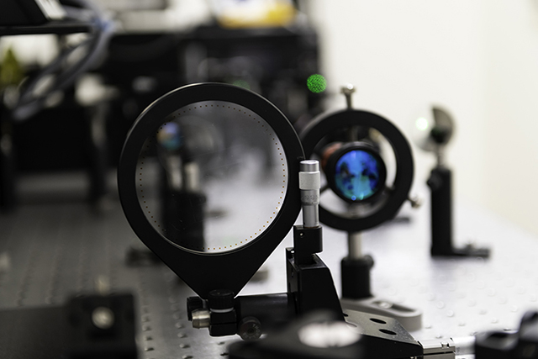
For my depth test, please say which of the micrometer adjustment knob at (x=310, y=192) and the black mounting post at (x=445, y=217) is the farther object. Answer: the black mounting post
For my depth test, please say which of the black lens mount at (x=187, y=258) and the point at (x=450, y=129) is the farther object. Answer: the point at (x=450, y=129)
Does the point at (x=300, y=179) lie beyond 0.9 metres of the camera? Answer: no
